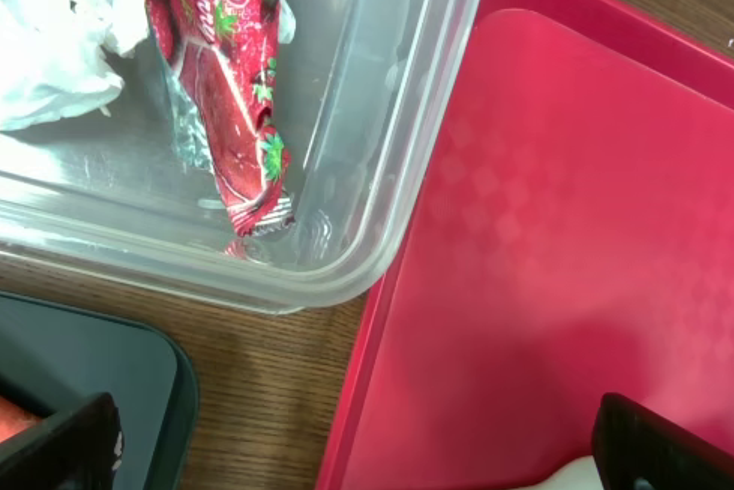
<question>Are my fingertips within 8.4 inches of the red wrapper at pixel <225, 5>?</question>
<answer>yep</answer>
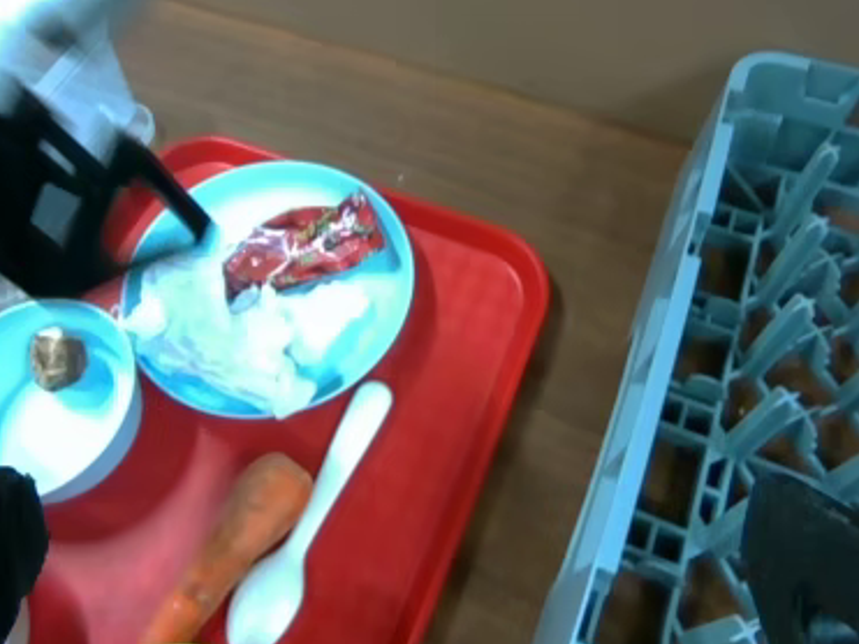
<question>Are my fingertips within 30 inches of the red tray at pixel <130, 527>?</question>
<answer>yep</answer>
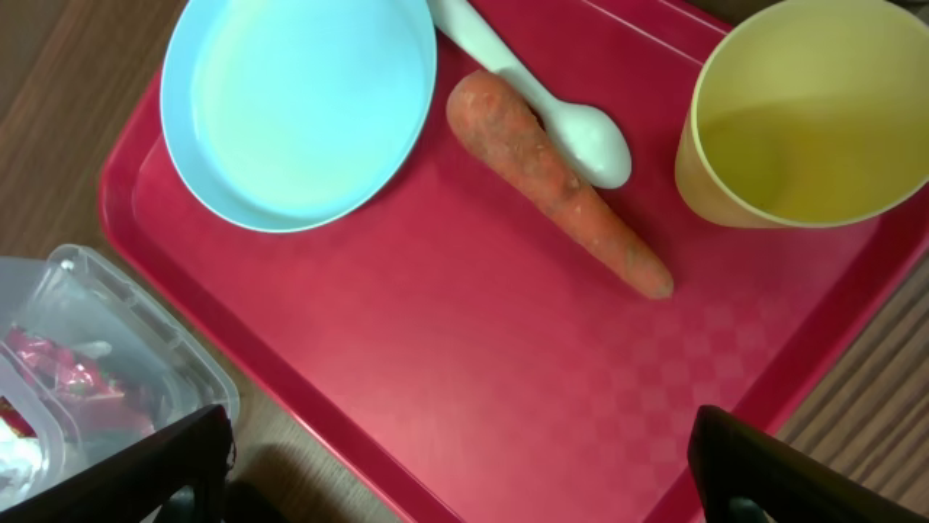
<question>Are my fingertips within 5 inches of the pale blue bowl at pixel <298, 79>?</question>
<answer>nope</answer>
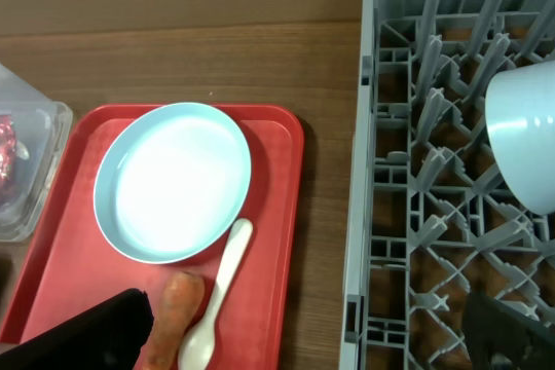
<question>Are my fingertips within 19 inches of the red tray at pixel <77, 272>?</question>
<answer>yep</answer>
